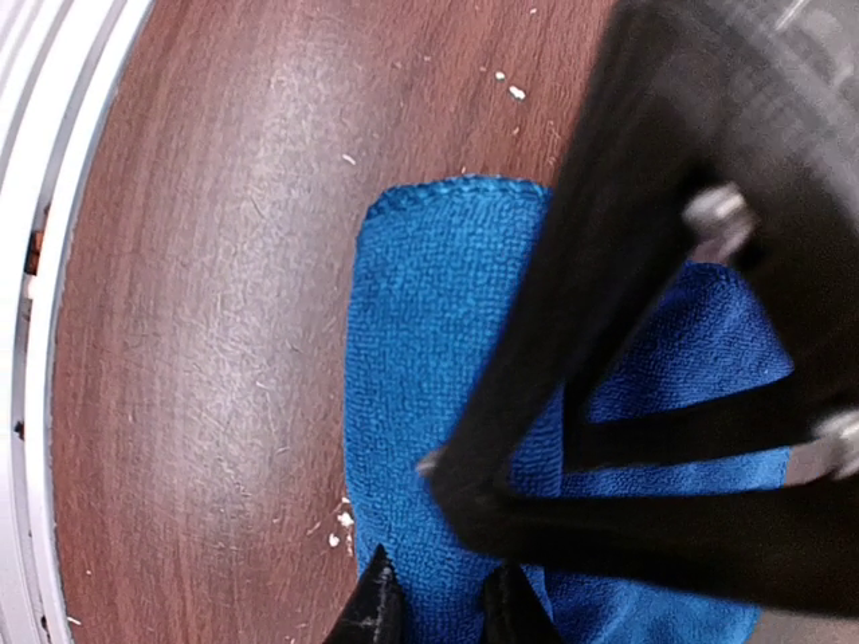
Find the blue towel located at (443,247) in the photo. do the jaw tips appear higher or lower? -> The jaw tips are lower in the photo.
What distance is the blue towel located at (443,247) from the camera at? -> Somewhere near 2.8 in.
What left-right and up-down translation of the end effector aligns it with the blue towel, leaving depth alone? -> It needs 0.0 in to the left and 2.7 in up.
